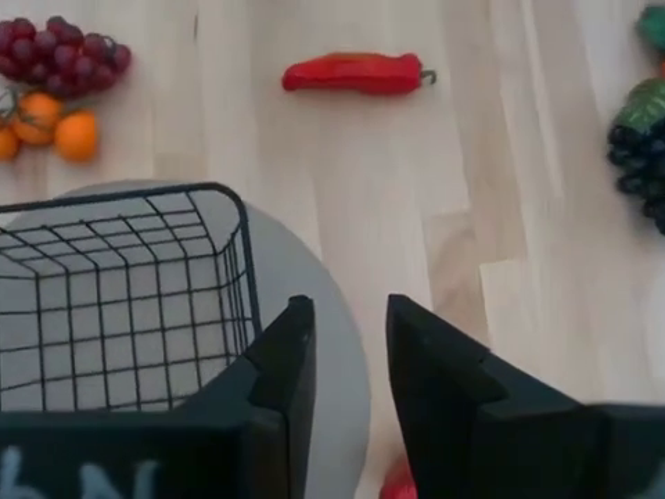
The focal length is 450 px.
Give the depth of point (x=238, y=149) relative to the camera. 402 millimetres
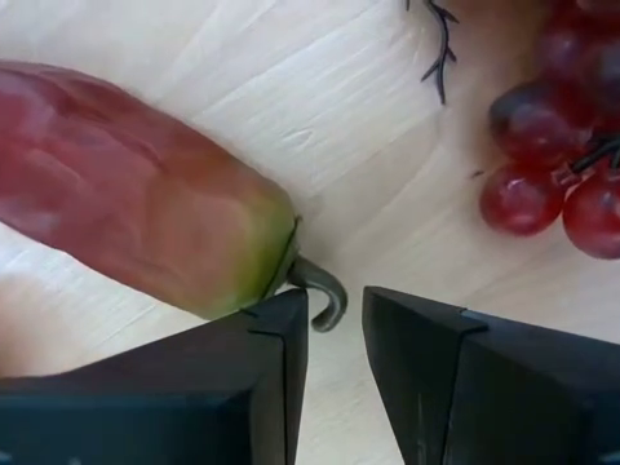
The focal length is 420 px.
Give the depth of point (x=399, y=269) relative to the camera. 123 millimetres
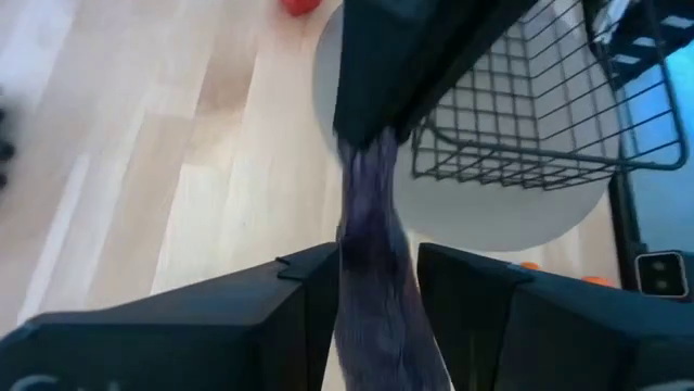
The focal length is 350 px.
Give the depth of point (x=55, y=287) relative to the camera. 290 millimetres
